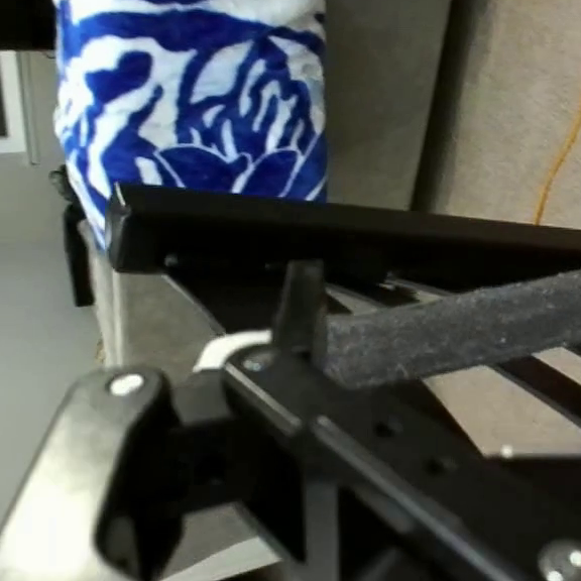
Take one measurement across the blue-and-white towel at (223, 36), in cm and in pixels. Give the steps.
Real size ≈ 43.5 cm
Edges: (55, 53), (324, 27)
Size in the image = √((324 − 55)² + (53 − 27)²) = 270 px
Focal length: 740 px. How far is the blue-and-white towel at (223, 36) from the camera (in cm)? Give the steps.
Depth = focal length × real size ÷ size in the image = 740 × 43.5 ÷ 270 = 119.2 cm
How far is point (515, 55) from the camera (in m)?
1.492
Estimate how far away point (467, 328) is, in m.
0.211
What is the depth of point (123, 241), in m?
0.254
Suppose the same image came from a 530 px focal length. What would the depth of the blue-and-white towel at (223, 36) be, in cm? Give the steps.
Depth = focal length × real size ÷ size in the image = 530 × 43.5 ÷ 270 = 85.4 cm
